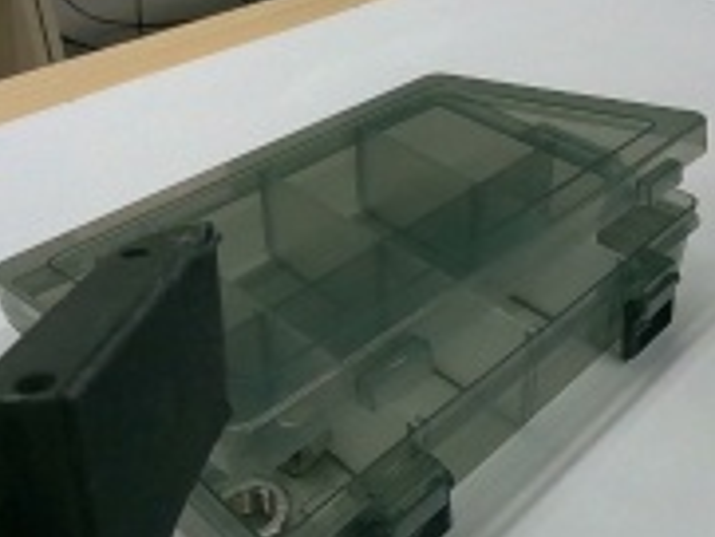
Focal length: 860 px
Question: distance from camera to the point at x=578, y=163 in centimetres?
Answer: 31.9 centimetres.

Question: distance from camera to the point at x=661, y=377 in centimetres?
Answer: 28.5 centimetres.

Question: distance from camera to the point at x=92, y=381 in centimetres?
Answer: 6.9 centimetres.

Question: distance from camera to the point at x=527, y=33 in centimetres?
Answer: 52.5 centimetres.

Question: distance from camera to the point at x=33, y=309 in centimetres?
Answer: 25.7 centimetres.

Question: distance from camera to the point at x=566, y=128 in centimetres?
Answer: 31.9 centimetres.

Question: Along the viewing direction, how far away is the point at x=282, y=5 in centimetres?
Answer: 62.9 centimetres.

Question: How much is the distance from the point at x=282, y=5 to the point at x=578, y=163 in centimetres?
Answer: 37.3 centimetres.

